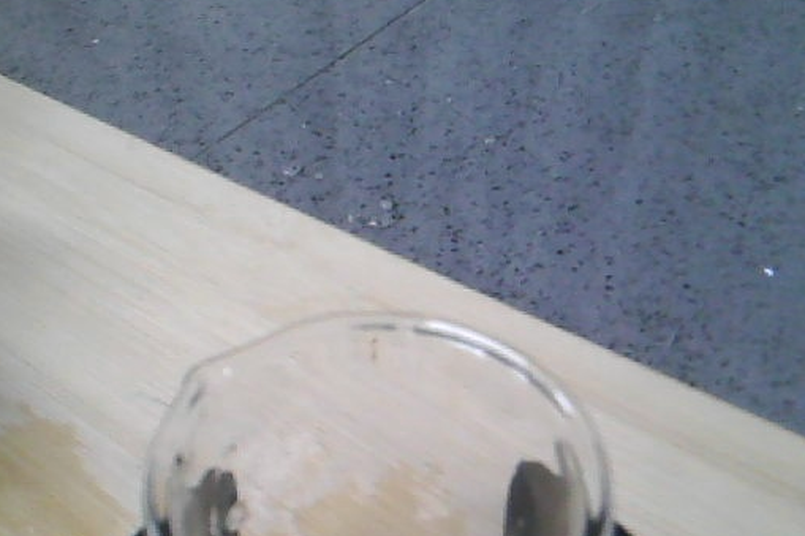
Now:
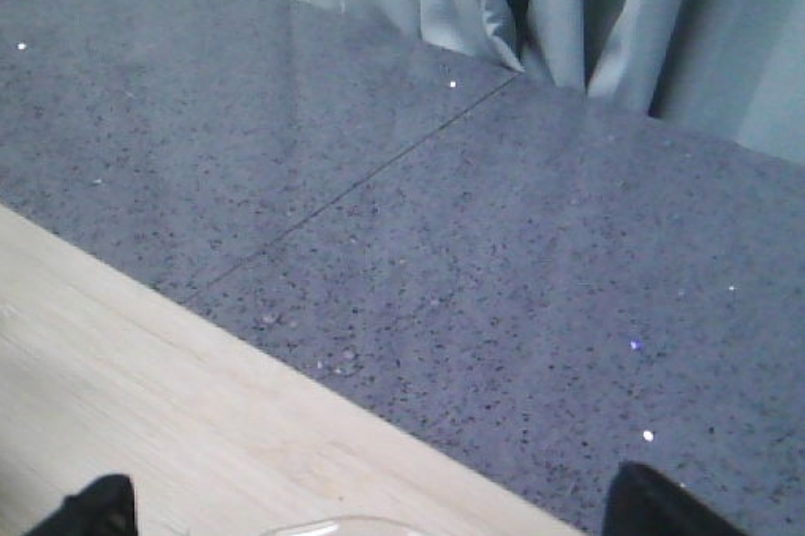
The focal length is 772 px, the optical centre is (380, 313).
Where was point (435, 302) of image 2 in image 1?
[490, 140]
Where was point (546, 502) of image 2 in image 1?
[640, 355]
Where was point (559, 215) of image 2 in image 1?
[639, 35]
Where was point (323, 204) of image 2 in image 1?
[352, 45]
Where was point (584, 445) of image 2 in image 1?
[686, 287]
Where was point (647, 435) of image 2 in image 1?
[768, 271]
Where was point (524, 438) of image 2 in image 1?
[608, 284]
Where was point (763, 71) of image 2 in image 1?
out of view
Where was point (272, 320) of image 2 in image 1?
[294, 172]
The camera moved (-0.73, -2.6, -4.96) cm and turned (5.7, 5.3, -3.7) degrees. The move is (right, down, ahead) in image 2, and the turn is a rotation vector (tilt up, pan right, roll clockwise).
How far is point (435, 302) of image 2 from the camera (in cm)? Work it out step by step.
Match in image 1: (490, 140)
Lens distortion: small
With the camera's turn undone = (490, 140) rotated by (-5.7, -5.3, 3.7) degrees = (425, 225)
Shift in y = 225 − 302 = -77 px
Pixels from centre = 225 − 313 = -88 px
Depth = (focal length × move down − pixels from centre × move ahead) / shift = (772 × (-2.6) − (-88) × (-4.96)) / (-77) = (-2007.2 − 436.48) / (-77) = -2443.68 / (-77) = 31.7 cm
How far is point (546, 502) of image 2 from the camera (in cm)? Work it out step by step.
Match in image 1: (640, 355)
Lens distortion: small
With the camera's turn undone = (640, 355) rotated by (-5.7, -5.3, 3.7) degrees = (559, 445)
Shift in y = 445 − 502 = -57 px
Pixels from centre = 445 − 313 = 132 px
Depth = (focal length × move down − pixels from centre × move ahead) / shift = (772 × (-2.6) − 132 × (-4.96)) / (-57) = (-2007.2 − (-654.72)) / (-57) = -1352.48 / (-57) = 23.7 cm
